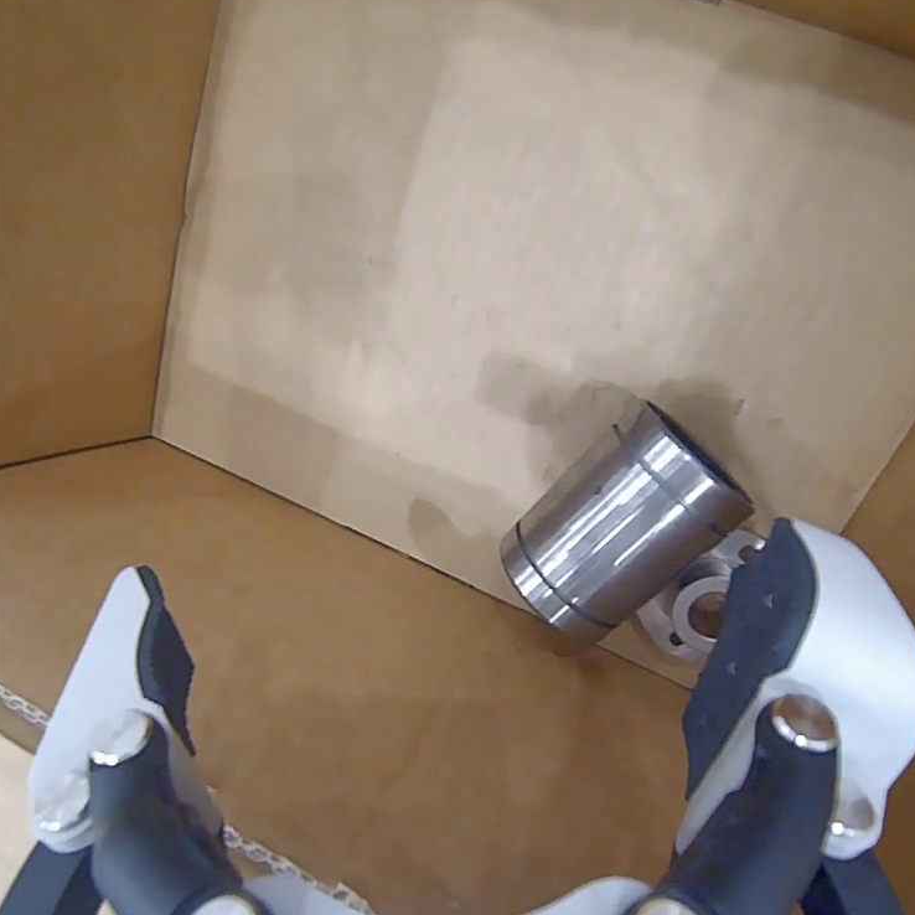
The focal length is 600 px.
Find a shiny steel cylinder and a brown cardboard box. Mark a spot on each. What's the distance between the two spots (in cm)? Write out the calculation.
Shiny steel cylinder: at (642, 502), depth: about 17.8 cm
Brown cardboard box: at (251, 260), depth: about 24.1 cm
Offset in the image plane: about 17.5 cm
Depth offset = 24.1 - 17.8 = 6.3 cm
Distance = sqrt(offset in the image plane^2 + depth offset^2) = sqrt(17.5^2 + 6.3^2) = 18.6 cm
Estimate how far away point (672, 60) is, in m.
0.176
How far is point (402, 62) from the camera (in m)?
0.201
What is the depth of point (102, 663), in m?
0.093
